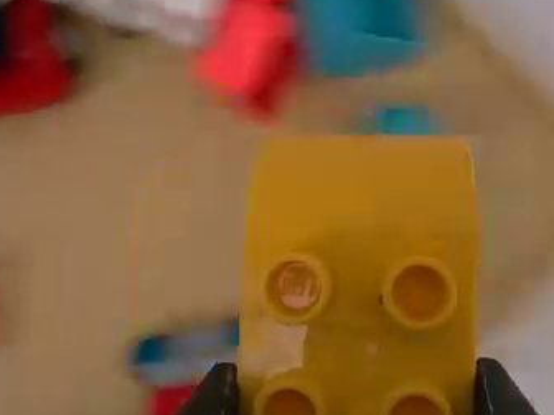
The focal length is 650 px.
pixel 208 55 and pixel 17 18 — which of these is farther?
pixel 17 18

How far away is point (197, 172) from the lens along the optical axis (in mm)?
245

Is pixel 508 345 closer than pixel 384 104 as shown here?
Yes

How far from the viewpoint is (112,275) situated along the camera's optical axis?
0.246 meters

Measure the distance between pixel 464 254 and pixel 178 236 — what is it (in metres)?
0.168

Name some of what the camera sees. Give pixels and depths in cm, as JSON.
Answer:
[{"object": "teal block", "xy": [360, 17], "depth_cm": 21.6}, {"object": "yellow block", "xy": [360, 328], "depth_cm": 8.7}]

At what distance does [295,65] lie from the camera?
0.240m

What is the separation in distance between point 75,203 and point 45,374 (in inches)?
2.48

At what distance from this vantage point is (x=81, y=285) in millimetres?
248

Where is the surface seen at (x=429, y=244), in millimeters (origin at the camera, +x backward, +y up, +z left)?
(-87, -5, -21)

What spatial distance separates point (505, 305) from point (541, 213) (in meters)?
0.034

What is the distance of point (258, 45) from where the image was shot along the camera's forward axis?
8.42 inches

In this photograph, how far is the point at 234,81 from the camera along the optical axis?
0.214m

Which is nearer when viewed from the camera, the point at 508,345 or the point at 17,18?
the point at 508,345

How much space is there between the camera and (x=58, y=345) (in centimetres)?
24.6

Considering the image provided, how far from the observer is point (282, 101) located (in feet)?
0.798

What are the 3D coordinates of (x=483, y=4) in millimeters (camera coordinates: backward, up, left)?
(-233, 77, -78)
